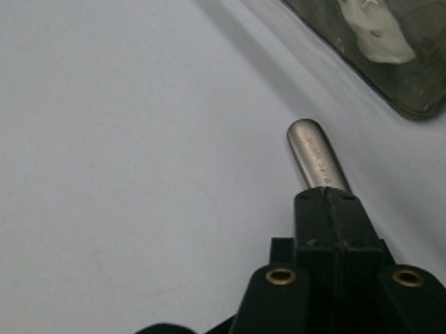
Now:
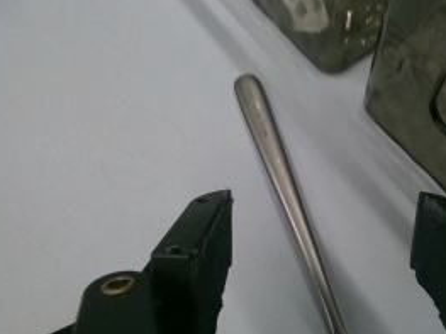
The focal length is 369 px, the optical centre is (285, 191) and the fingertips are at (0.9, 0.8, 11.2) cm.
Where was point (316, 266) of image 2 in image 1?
out of view
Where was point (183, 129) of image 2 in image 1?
[216, 196]
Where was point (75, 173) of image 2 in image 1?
[54, 263]
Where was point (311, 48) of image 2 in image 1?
[390, 86]
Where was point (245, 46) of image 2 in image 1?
[295, 78]
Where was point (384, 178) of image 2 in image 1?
out of view
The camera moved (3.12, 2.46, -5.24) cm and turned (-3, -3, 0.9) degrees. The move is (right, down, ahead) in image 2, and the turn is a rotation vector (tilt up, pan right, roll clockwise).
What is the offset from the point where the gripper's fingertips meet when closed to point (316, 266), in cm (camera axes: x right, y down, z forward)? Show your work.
In image 1: out of view, so can't triangulate
Depth by eye ≈ 14.4 cm
Right of the camera = (x − centre x) × depth ÷ focal length = (316 − 285) × 14.4 ÷ 369 = 1.2 cm
Down from the camera = (y − centre y) × depth ÷ focal length = (266 − 191) × 14.4 ÷ 369 = 2.9 cm
Offset = (right, down, depth) − fingertips = (1.2, 2.9, 14.4) − (0.9, 0.8, 11.2) = (0.3, 2.1, 3.2) cm
If I closed now, would that point be between the fingertips? no
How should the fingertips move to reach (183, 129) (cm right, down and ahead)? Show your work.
In image 1: (216, 196)
Lens distortion: small
Without the rotation = (216, 196) rotated by (3, 3, -0.9) degrees = (236, 178)
Disparity in x = 236 − 183 = 53 px
Pixels from centre = 236 − 285 = -49 px
Depth = (focal length × move right − pixels from centre × move ahead) ÷ disparity = (369 × 3.12 − (-49) × (-5.24)) ÷ 53 = (1151.28 − 256.76) ÷ 53 = 894.52 ÷ 53 = 16.9 cm
Right of the camera = (x − centre x) × depth ÷ focal length = (183 − 285) × 16.9 ÷ 369 = -4.7 cm
Down from the camera = (y − centre y) × depth ÷ focal length = (129 − 191) × 16.9 ÷ 369 = -2.8 cm
Offset = (right, down, depth) − fingertips = (-4.7, -2.8, 16.9) − (0.9, 0.8, 11.2) = (-5.6, -3.6, 5.7) cm
If I closed now, would that point be between the fingertips? no
